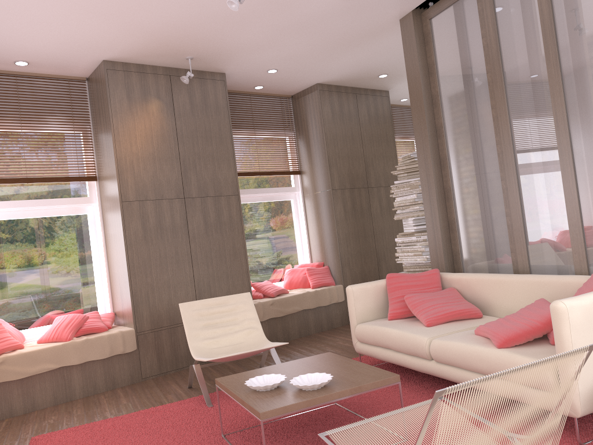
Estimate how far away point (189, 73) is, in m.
5.332
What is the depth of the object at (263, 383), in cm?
299.3
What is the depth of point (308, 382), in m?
2.874
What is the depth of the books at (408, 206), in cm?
627.1
